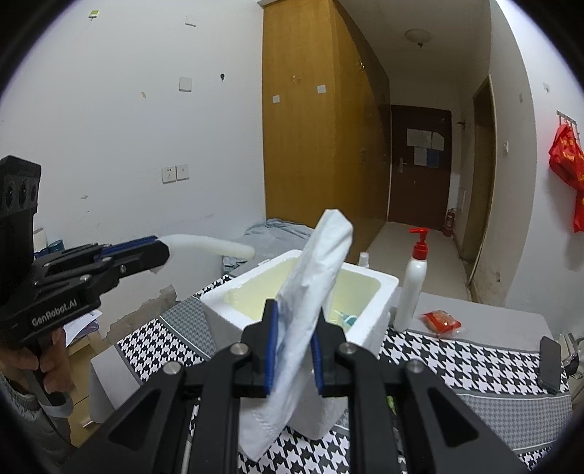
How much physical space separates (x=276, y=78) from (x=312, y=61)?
312 mm

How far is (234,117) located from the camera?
126.3cm

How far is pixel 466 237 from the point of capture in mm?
2124

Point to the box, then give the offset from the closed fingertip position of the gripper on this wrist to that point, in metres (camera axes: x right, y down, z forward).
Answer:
(234, 321), offset (-0.056, 0.032, 0.068)

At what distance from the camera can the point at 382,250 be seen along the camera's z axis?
100.91 inches

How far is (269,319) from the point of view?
99 millimetres

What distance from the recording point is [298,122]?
53.39 inches

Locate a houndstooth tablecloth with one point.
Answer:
(471, 368)

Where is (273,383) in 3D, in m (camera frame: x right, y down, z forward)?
(-0.008, 0.059, 0.084)

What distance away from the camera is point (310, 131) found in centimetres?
134.2

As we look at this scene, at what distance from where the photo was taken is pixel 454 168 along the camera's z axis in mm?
2716

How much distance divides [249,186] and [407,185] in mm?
2879

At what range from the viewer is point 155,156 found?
2.983ft

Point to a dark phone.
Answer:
(549, 361)

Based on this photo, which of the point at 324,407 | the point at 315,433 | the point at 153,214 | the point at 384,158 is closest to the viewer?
the point at 324,407

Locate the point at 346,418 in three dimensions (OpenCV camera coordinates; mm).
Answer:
(72, 227, 229)

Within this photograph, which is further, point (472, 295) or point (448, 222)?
point (448, 222)

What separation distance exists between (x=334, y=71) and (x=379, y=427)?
1.61 metres

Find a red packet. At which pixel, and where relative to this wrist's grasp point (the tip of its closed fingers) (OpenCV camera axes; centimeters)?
[442,321], offset (29.5, 10.8, 22.3)

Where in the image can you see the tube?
(212,245)

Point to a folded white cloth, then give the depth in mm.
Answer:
(314,288), 100 mm

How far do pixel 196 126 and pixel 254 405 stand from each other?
4.432ft

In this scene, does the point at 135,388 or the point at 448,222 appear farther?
the point at 448,222
